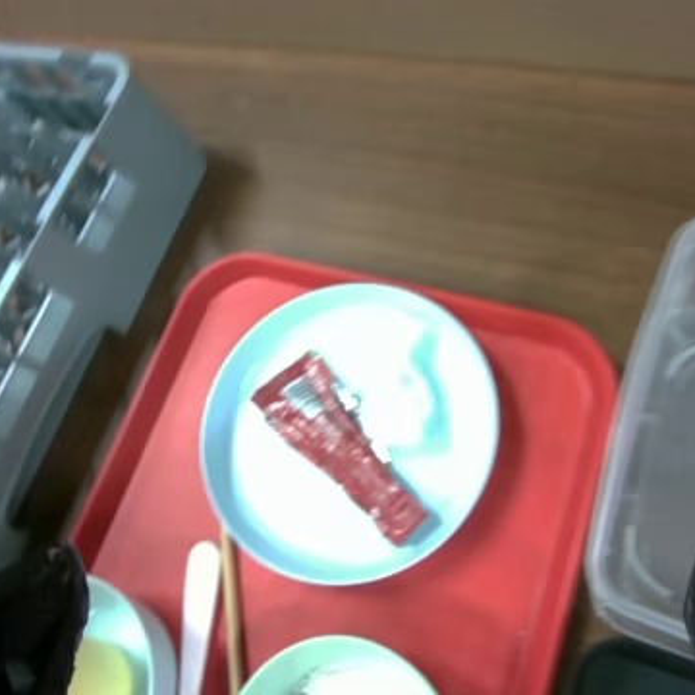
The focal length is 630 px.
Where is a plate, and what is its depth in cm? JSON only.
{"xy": [398, 348], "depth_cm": 39.8}
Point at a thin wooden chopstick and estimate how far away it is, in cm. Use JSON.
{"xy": [226, 541], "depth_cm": 38.0}
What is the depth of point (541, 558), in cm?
34.3
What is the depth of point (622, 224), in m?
0.41
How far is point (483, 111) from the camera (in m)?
0.46
